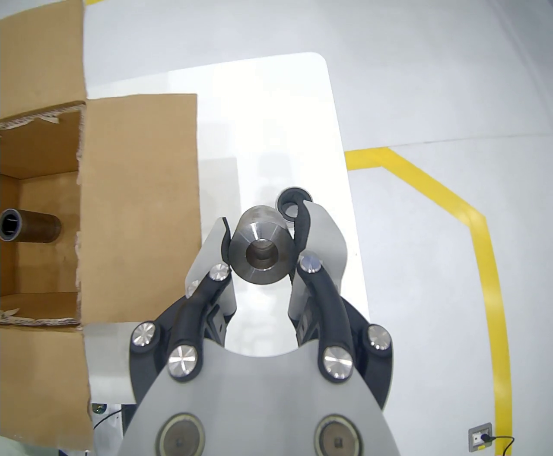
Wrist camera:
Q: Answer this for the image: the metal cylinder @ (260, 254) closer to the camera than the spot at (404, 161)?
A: yes
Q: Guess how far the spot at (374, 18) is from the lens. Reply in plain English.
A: About 1102 millimeters.
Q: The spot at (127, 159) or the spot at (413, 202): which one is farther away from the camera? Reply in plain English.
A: The spot at (413, 202) lies farther out.
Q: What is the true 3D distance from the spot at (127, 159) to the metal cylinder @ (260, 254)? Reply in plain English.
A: They're about 178 millimeters apart.
